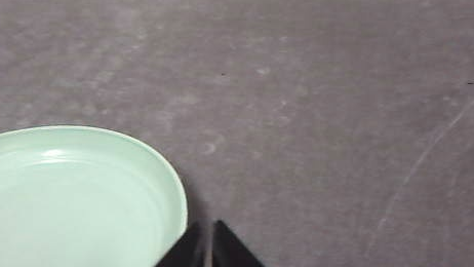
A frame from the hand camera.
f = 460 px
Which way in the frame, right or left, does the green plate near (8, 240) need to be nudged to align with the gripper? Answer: right
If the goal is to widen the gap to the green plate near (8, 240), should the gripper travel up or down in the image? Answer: up
